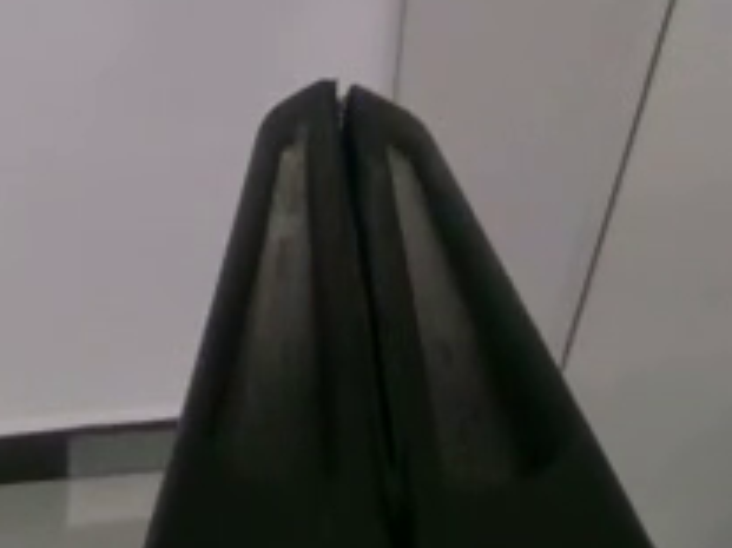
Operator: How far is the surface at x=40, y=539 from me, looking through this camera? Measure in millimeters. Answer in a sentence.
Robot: The distance between the lens and the surface at x=40, y=539 is 1004 mm.
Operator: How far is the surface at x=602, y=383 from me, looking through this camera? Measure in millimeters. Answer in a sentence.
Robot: The distance between the lens and the surface at x=602, y=383 is 543 mm.
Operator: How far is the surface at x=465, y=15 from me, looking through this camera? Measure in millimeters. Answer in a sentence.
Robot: The distance between the lens and the surface at x=465, y=15 is 596 mm.
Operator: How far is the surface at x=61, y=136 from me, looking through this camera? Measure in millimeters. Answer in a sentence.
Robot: The distance between the lens and the surface at x=61, y=136 is 756 mm.
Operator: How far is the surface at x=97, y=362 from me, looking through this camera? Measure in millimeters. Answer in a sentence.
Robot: The distance between the lens and the surface at x=97, y=362 is 939 mm.
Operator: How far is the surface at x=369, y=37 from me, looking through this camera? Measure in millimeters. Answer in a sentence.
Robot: The distance between the lens and the surface at x=369, y=37 is 744 mm.
